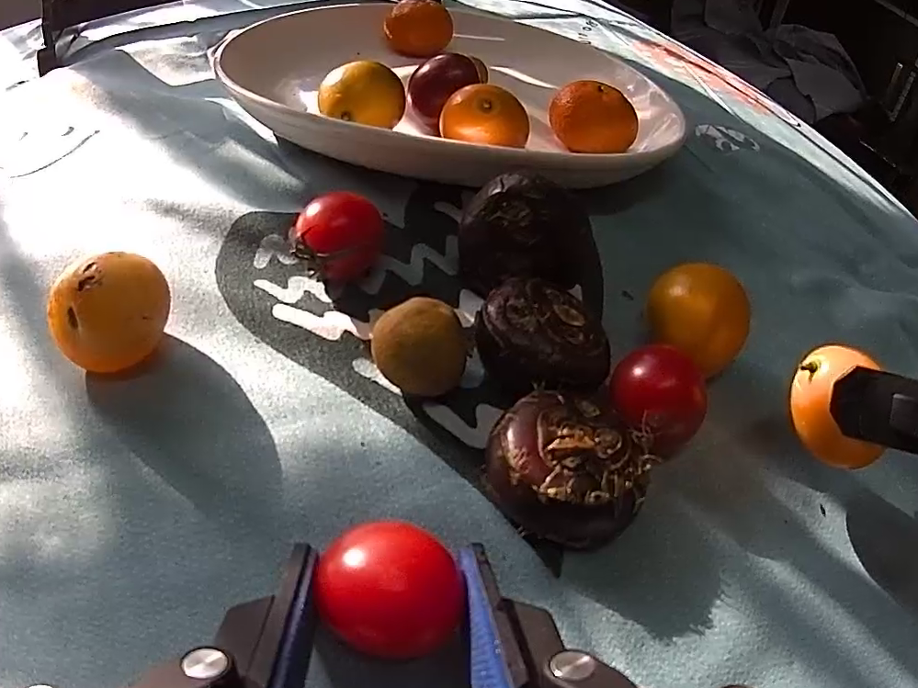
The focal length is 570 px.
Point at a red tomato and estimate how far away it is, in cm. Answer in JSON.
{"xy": [388, 584], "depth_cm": 10.5}
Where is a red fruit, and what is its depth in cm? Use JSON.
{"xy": [337, 236], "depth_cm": 17.7}
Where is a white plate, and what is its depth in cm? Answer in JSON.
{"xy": [276, 62], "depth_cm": 28.5}
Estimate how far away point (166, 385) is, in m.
0.16
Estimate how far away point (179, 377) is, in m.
0.16
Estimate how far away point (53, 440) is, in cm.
14.5
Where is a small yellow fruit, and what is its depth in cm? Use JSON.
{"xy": [107, 302], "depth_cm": 14.3}
